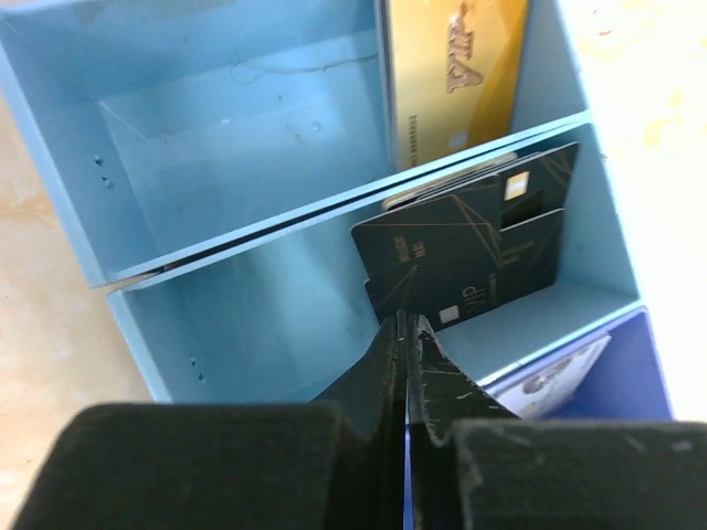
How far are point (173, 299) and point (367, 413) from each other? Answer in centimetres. 13.4
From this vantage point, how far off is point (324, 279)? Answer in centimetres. 22.0
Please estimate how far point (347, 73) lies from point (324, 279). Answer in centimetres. 9.3
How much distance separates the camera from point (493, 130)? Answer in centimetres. 20.6
